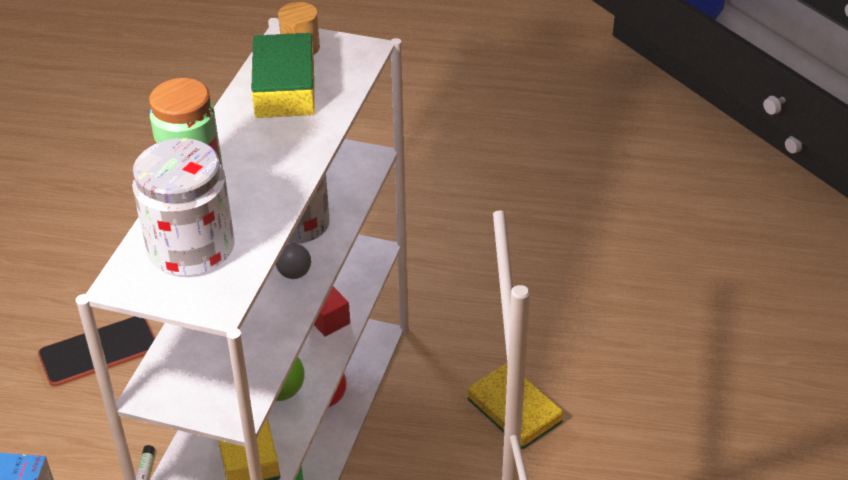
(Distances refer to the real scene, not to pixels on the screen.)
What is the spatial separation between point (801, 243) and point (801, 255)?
2.6cm

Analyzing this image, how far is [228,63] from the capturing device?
2.350m

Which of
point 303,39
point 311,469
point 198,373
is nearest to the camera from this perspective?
point 198,373

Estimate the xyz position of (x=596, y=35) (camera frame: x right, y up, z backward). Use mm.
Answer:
(310, 368, -2401)

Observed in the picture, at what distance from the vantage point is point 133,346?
1.850m

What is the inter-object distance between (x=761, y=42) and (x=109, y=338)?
1.133 m

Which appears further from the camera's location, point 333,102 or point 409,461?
point 409,461

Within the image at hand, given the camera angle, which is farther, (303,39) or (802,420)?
(802,420)

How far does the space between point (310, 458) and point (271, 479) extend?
0.228 metres

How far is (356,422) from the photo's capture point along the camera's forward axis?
1.750 m

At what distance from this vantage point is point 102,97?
228.2cm

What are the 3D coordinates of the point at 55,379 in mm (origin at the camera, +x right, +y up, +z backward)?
(-499, -189, -1808)

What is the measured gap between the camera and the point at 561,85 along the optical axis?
7.524 ft

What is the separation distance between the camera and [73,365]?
1826 mm

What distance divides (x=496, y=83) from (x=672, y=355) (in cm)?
66.5

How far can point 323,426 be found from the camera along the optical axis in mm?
1745

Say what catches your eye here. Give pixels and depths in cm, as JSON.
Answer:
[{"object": "ball", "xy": [294, 261], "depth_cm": 146.2}]

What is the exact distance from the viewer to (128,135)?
2205mm
